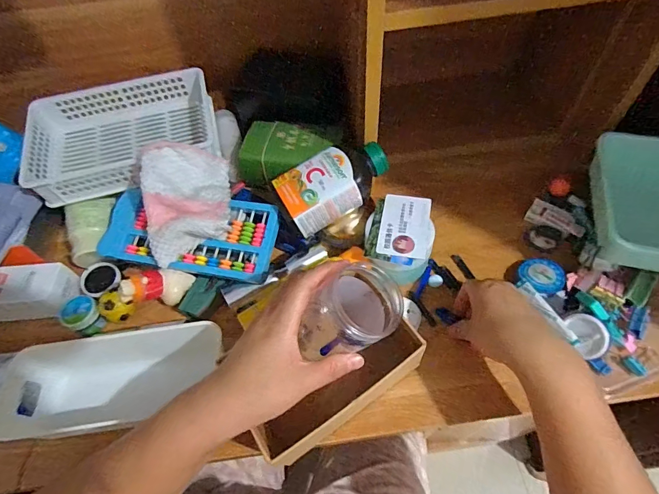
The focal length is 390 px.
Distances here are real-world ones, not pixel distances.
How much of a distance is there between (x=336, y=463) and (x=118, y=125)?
0.582 metres

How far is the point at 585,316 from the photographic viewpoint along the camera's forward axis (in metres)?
0.413

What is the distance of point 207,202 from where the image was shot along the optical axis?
0.436 metres

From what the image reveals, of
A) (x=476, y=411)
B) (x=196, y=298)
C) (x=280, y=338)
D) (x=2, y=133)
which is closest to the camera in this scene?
(x=280, y=338)

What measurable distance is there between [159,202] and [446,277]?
0.346m

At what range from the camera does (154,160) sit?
441 mm

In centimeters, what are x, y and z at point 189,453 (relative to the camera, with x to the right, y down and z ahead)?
(-10.3, 15.2, 28.7)

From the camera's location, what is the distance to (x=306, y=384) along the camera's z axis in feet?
0.995

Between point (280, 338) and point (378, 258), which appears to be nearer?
point (280, 338)

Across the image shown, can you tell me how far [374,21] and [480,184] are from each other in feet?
0.943

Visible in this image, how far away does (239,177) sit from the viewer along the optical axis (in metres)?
0.582

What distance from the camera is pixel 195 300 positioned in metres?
0.465

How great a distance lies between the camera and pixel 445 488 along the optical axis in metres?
0.977

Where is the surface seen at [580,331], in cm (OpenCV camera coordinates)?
(26.3, 8.8, 40.9)

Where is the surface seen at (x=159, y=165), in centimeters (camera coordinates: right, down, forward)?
(-19.1, -9.1, 43.9)

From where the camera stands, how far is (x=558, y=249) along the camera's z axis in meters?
0.482

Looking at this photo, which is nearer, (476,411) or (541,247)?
(476,411)

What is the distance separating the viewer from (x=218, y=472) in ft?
1.786

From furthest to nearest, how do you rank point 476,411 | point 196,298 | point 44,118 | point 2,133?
point 2,133, point 44,118, point 196,298, point 476,411

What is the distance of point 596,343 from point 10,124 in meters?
0.857

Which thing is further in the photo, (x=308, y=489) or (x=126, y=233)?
(x=308, y=489)

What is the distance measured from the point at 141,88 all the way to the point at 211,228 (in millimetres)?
265

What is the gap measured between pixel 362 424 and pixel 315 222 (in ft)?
0.720
